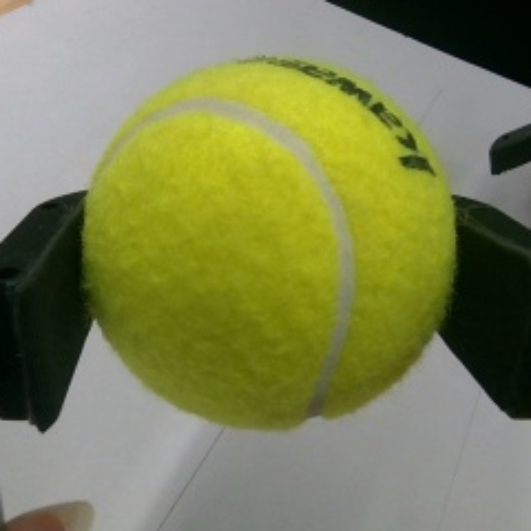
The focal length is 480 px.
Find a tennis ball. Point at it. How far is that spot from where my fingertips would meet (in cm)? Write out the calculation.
Where the fingertips would meet: pixel (249, 244), depth: about 10.8 cm
Tennis ball: pixel (271, 231), depth: about 7.2 cm
Ahead = object depth - fingertip depth = 7.2 - 10.8 = -3.6 cm
Right of the fingertips: about 0.2 cm
Down from the fingertips: about -0.1 cm
Straight-line distance = sqrt(ahead^2 + right^2 + down^2) = sqrt((-3.6)^2 + 0.2^2 + (-0.1)^2) = 3.6 cm
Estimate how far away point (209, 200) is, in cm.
7.3
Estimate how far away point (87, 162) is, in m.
0.280
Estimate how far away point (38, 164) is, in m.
0.274
